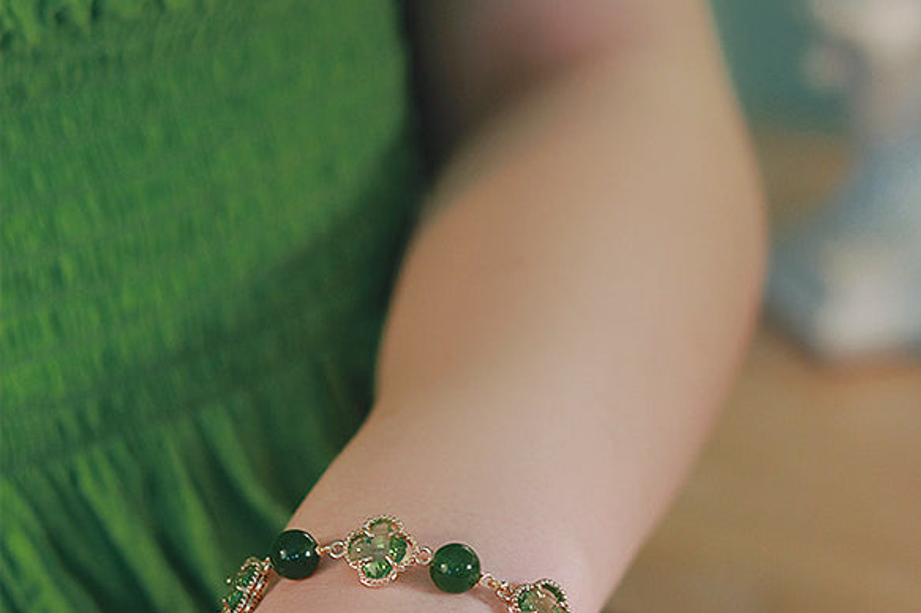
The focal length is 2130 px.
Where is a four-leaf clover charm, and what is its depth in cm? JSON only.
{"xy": [379, 550], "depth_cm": 33.8}
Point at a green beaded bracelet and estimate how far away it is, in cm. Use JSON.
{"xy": [449, 575], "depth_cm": 33.3}
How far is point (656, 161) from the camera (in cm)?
47.1
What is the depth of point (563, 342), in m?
0.409
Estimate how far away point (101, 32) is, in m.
0.415
